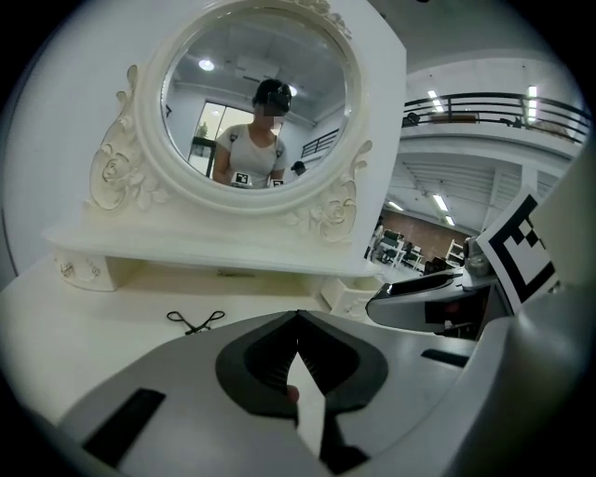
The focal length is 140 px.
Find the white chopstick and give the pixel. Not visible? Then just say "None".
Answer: None
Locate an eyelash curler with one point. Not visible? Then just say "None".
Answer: (194, 330)
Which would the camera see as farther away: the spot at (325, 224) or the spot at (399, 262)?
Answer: the spot at (399, 262)
